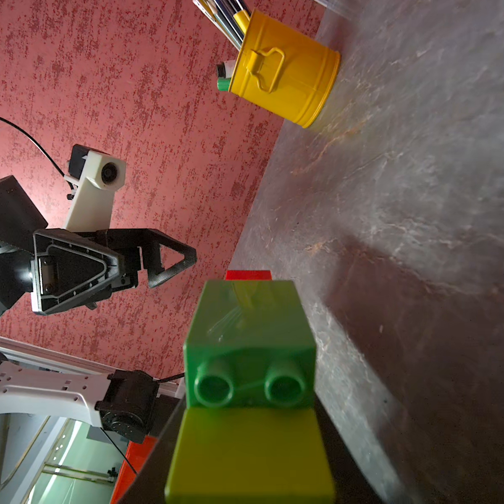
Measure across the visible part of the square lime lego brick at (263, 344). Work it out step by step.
Actual size ≈ 3.2 cm
Edge pixels: (184, 344), (315, 344)
Size in the image = 315 − 184 = 131 px
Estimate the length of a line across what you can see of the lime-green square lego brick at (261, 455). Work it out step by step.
Actual size ≈ 3.2 cm
Edge pixels: (173, 455), (326, 455)
Size in the image = 326 − 173 = 153 px
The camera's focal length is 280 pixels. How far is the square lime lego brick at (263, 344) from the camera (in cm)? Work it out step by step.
Distance = focal length × actual size ÷ size in the image = 280 × 3.2 ÷ 131 = 6.8 cm
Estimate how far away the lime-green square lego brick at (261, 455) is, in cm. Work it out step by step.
Distance = focal length × actual size ÷ size in the image = 280 × 3.2 ÷ 153 = 5.9 cm
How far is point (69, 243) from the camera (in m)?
0.226
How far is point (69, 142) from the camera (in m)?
0.636
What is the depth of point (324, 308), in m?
0.201
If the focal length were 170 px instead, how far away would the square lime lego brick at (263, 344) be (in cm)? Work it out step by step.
Distance = focal length × actual size ÷ size in the image = 170 × 3.2 ÷ 131 = 4.2 cm
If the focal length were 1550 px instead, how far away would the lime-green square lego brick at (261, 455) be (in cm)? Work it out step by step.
Distance = focal length × actual size ÷ size in the image = 1550 × 3.2 ÷ 153 = 32.4 cm
